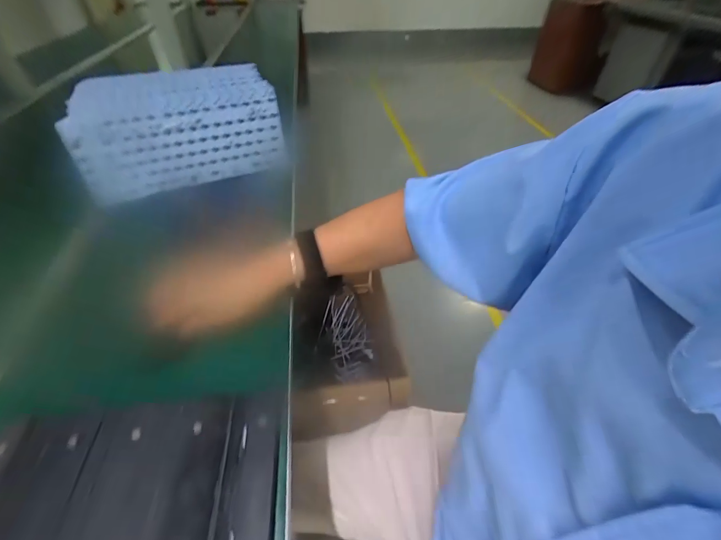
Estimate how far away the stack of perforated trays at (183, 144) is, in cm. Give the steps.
Endpoints: (64, 147), (277, 98)
Actual size ≈ 38.5 cm
Size in pixels = sqrt((277 - 64)^2 + (147 - 98)^2) = 219 px
Focal length ≈ 340 px
Depth = focal length * actual size / size in pixels = 340 * 38.5 / 219 = 59.8 cm
